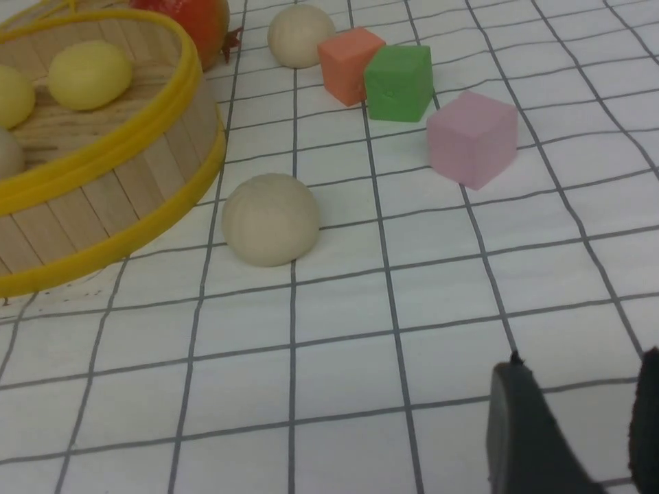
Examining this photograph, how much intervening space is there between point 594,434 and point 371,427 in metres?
0.085

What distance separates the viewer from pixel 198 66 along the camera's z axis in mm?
377

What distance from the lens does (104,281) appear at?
345 millimetres

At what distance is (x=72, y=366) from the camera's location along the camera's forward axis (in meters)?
0.306

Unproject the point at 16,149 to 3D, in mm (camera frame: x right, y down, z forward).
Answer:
(-182, -56, 368)

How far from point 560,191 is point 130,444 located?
24.6 centimetres

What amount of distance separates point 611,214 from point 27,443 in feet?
0.975

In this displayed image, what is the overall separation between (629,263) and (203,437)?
0.207m

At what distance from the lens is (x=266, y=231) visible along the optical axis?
0.319 meters

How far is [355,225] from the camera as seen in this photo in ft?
1.117

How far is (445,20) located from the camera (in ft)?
1.640

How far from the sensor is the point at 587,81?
0.401m

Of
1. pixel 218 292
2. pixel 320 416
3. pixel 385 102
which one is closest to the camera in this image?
pixel 320 416

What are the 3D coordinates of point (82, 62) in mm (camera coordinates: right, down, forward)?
(-160, -120, 411)

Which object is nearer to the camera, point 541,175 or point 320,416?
point 320,416

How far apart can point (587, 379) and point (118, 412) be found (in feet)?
0.662

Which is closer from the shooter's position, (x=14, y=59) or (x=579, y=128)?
(x=579, y=128)

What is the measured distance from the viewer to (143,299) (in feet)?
1.070

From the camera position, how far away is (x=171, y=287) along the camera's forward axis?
1.075 ft

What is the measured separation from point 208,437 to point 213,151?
0.637 feet

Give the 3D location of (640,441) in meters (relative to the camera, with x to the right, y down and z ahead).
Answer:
(0.054, 0.033, 0.106)

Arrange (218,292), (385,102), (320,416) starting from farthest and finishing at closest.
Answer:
1. (385,102)
2. (218,292)
3. (320,416)

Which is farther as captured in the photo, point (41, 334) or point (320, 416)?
point (41, 334)
